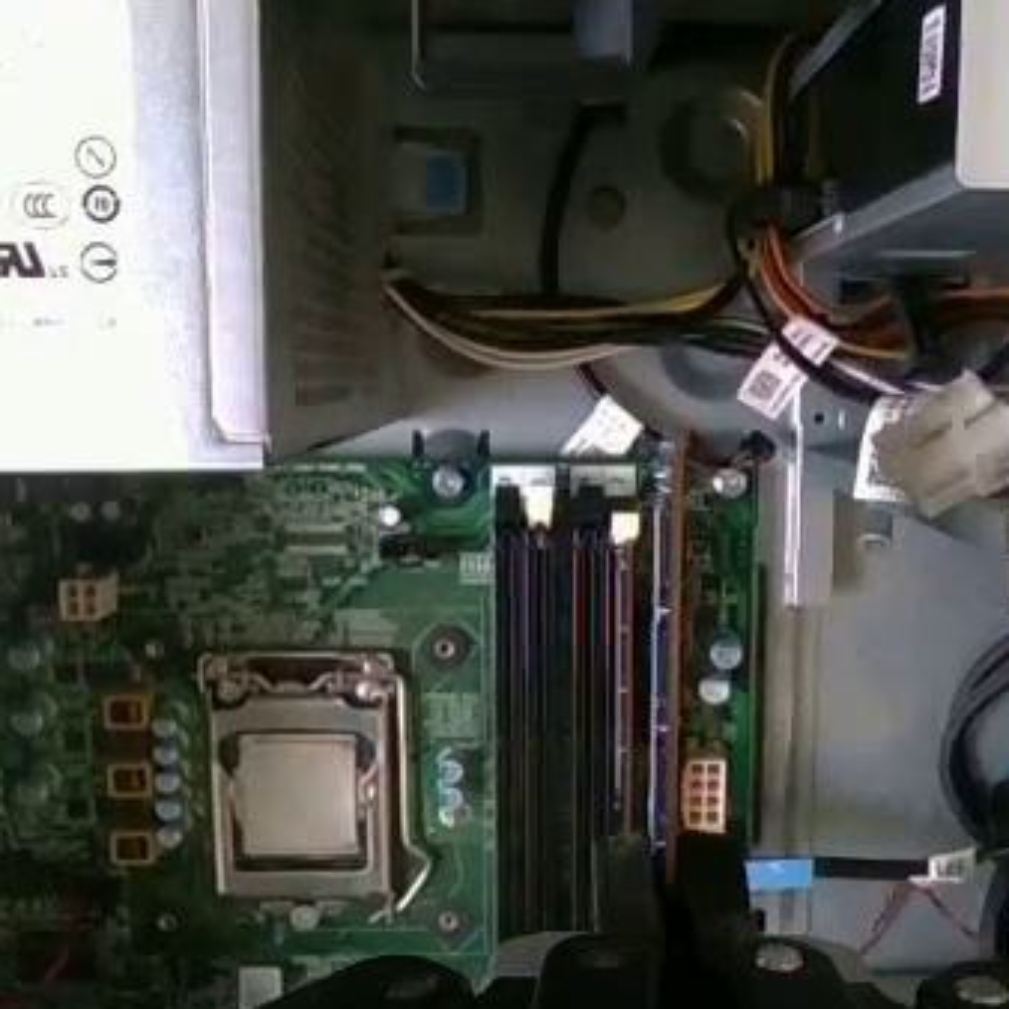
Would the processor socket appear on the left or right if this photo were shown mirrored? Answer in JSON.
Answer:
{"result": "right"}
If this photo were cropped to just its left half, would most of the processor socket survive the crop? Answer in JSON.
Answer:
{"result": "yes"}
